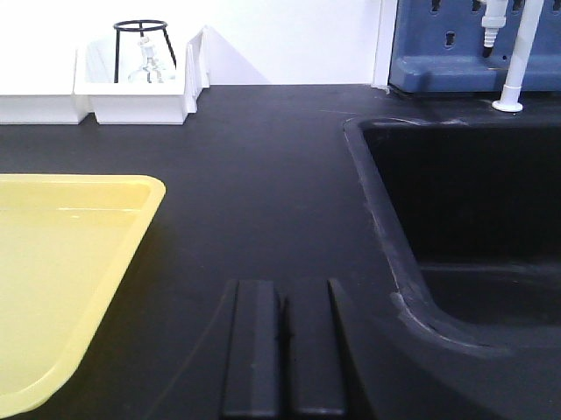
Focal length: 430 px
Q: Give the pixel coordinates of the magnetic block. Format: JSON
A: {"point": null}
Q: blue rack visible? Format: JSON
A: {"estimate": true}
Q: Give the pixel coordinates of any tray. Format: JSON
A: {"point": [151, 194]}
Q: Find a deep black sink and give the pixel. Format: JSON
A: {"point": [473, 220]}
